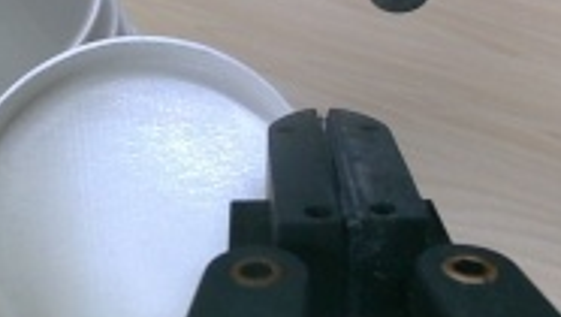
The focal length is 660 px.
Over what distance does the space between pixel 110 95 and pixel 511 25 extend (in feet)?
1.33

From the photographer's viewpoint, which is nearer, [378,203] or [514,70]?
[378,203]

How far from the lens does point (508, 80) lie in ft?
1.55

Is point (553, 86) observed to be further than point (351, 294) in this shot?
Yes

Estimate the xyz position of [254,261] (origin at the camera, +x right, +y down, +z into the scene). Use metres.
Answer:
(-0.003, 0.011, 0.073)

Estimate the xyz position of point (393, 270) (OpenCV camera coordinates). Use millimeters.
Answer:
(14, 14, 82)

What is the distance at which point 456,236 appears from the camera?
1.389 ft

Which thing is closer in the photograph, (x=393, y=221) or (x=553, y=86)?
(x=393, y=221)

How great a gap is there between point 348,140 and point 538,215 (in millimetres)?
356

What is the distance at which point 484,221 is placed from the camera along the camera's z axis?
1.398 ft

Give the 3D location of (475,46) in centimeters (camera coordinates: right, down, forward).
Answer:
(14.5, -8.4, 49.0)

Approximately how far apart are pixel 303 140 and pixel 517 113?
0.38 meters

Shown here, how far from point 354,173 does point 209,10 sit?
0.47m

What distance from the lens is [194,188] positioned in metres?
0.16

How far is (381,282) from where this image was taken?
0.270 feet

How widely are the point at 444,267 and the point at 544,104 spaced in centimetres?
42.3

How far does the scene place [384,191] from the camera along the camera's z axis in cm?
8.7

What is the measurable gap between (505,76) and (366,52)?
102mm

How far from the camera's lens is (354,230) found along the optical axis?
8.2 cm

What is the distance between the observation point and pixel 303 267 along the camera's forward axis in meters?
0.07

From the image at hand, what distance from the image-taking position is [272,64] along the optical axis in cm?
50.8
